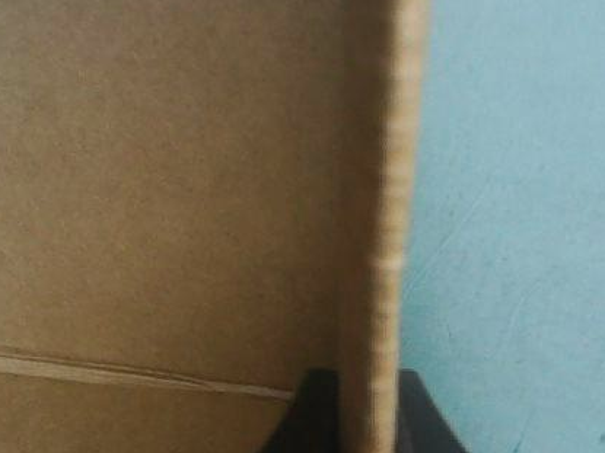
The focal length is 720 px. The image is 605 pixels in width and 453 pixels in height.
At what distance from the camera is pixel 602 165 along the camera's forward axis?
0.320 metres

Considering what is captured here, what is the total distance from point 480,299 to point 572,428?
0.221 ft

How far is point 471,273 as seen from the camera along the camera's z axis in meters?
0.316

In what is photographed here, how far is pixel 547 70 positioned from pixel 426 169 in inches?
2.90

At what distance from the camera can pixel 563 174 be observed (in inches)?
12.62

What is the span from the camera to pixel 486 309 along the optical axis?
1.026 ft

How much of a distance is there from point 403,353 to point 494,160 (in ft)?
0.317

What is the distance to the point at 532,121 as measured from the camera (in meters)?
0.325

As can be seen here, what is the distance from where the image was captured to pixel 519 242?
0.317 metres

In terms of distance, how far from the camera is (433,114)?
1.074 feet

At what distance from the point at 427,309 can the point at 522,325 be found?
4.2cm

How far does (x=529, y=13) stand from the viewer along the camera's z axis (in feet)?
1.092

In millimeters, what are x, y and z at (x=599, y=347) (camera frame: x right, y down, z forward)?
(130, 53, 308)

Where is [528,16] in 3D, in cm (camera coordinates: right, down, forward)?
(10.6, -9.8, 33.3)

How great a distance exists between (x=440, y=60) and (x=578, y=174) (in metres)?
0.082

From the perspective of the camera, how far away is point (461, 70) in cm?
33.0

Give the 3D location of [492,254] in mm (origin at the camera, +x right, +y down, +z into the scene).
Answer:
(85, 12, 316)

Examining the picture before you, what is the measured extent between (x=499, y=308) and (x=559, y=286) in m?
0.029
